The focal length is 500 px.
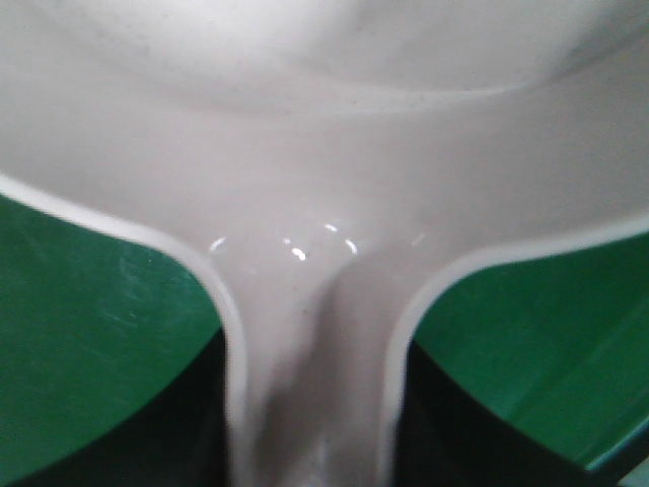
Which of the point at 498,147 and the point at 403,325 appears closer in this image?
the point at 403,325

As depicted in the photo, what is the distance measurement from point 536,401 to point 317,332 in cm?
13.0

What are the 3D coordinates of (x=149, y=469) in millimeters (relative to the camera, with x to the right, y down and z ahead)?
(-19, 29, 60)

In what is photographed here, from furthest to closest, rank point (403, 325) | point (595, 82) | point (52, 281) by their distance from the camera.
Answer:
point (52, 281) > point (595, 82) > point (403, 325)

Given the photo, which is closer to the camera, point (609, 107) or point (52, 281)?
point (609, 107)

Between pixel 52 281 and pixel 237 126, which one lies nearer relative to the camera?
pixel 237 126

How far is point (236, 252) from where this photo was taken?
11.3 centimetres

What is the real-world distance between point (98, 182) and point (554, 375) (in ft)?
0.551

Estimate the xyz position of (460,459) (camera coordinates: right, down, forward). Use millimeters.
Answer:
(19, 30, 63)

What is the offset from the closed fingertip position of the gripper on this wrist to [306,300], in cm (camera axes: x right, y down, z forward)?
(-0.1, -1.3, -1.6)

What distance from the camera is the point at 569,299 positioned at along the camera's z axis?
0.172 meters

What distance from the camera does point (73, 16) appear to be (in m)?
0.116

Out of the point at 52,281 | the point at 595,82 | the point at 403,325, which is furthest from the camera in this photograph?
the point at 52,281

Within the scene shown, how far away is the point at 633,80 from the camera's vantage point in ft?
0.373

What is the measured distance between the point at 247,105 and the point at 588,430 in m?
0.179

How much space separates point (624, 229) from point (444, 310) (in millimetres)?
61

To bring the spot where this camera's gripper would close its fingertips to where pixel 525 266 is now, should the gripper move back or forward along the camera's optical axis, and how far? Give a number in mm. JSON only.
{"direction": "forward", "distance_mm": 46}

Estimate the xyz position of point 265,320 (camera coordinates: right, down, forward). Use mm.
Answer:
(-9, 20, 103)

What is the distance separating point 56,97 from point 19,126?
0.033 ft

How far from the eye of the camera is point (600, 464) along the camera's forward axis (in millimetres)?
197

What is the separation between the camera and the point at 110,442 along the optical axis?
67 millimetres

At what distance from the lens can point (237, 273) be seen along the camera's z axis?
11.1cm

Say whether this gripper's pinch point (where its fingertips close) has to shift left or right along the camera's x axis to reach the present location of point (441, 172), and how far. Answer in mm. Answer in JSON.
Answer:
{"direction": "right", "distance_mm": 32}

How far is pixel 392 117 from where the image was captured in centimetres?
12.9

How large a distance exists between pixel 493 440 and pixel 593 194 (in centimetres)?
6.8

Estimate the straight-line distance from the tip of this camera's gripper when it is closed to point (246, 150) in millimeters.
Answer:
50

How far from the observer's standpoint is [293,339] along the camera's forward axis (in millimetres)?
102
